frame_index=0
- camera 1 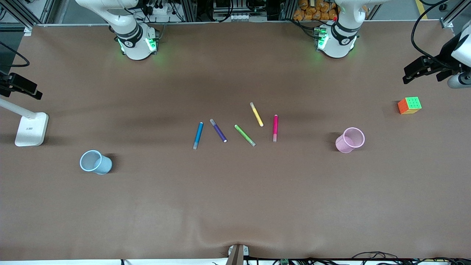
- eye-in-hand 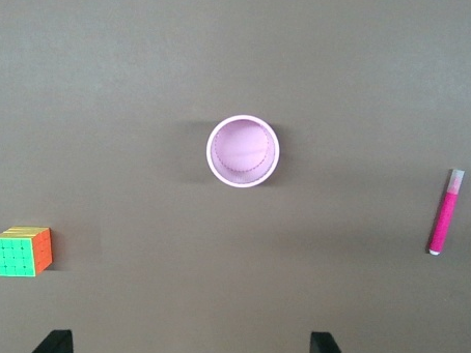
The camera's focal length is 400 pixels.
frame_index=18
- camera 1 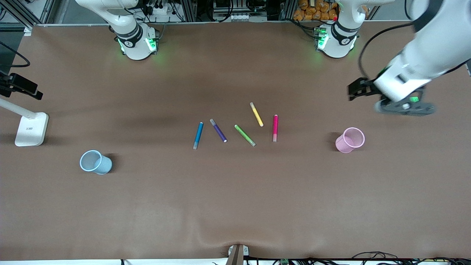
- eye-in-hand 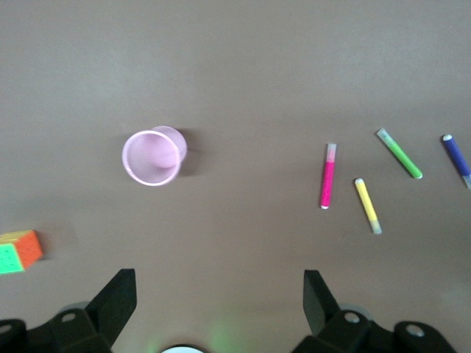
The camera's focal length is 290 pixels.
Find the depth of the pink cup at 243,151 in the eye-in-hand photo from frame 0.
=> Approximately 59.0 centimetres.
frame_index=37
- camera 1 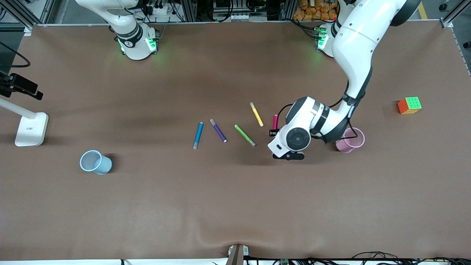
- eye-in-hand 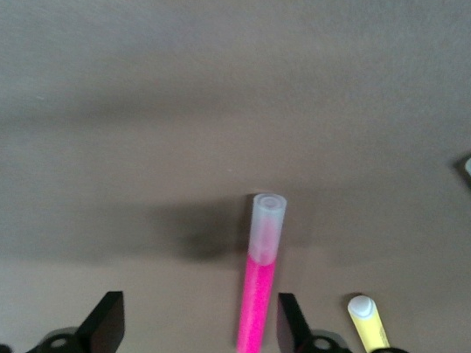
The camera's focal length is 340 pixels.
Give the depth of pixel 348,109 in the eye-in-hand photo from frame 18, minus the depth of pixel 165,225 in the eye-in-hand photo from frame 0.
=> -8.2 centimetres.
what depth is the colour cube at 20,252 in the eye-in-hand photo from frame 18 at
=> Approximately 53.6 centimetres.
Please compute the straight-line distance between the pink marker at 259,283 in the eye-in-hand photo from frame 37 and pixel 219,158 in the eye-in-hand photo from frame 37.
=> Approximately 7.7 centimetres.
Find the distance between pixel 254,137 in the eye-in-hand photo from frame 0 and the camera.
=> Approximately 58.3 centimetres.
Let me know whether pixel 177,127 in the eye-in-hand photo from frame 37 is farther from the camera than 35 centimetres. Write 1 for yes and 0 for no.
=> 0
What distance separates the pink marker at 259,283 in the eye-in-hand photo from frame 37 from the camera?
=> Approximately 18.7 centimetres.
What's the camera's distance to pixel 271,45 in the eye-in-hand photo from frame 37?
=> Approximately 13.1 centimetres.
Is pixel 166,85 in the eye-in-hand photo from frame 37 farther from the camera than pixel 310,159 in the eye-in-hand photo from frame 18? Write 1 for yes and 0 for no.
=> 0
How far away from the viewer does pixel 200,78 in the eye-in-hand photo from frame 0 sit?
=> Approximately 58.0 centimetres.
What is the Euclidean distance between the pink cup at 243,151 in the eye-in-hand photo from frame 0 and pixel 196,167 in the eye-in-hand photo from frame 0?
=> Approximately 7.3 centimetres.
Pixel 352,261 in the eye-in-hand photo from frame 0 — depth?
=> Approximately 62.5 centimetres.
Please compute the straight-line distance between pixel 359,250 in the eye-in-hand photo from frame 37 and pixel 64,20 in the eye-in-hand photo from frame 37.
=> Approximately 17.4 centimetres.
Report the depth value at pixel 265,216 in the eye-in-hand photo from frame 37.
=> Approximately 16.4 centimetres.
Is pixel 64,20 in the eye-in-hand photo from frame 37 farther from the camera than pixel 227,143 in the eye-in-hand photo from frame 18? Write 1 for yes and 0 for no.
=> 0
